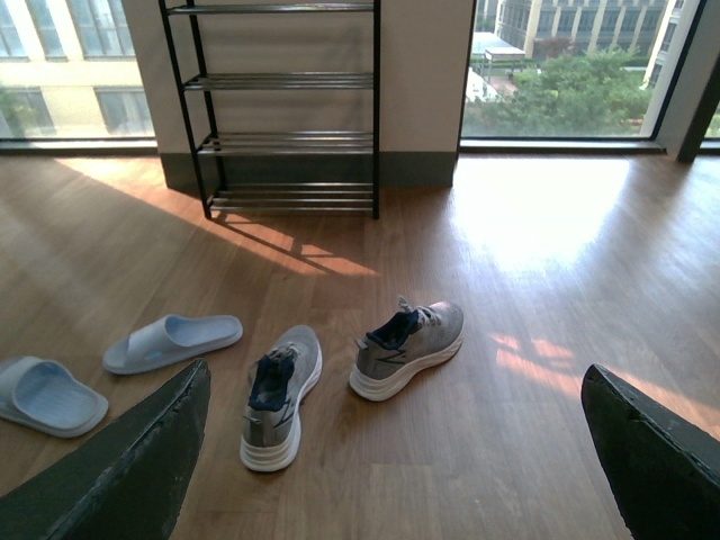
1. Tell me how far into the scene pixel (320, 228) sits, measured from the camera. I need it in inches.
48.4 inches.
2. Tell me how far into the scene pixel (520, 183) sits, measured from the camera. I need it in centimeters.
149.1 centimeters.
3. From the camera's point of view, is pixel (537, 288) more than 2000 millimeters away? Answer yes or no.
No.
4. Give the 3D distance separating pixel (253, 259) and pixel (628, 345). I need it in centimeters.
82.7 centimeters.
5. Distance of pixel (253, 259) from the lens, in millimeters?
1099 millimeters.
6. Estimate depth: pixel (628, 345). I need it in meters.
0.837 meters.
